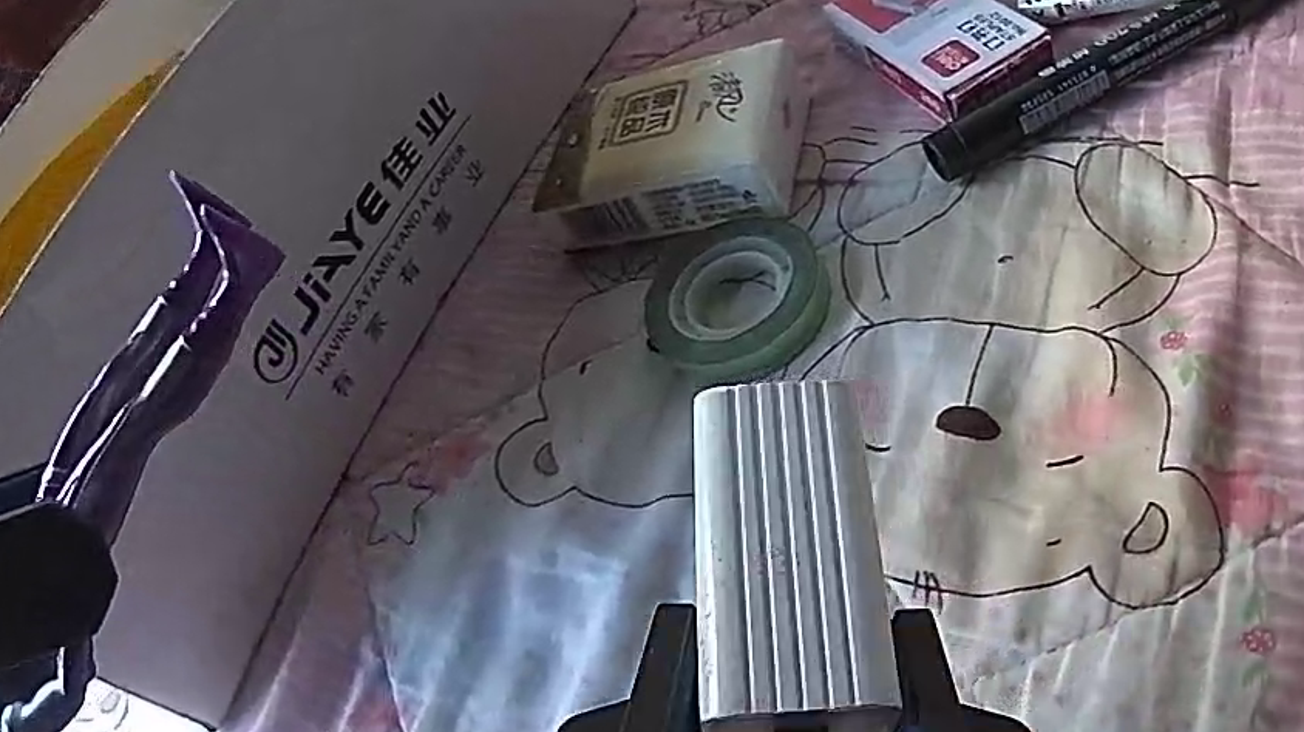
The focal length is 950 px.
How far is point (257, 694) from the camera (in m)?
0.24
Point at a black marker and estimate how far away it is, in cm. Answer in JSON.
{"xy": [1117, 59], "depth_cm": 23.5}
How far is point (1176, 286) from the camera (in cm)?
20.4
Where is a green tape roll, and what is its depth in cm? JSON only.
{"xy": [736, 301], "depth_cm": 25.1}
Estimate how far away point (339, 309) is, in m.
0.26
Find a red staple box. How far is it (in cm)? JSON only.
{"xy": [937, 47], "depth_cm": 25.5}
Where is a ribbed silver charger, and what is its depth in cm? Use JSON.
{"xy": [782, 561], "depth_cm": 10.6}
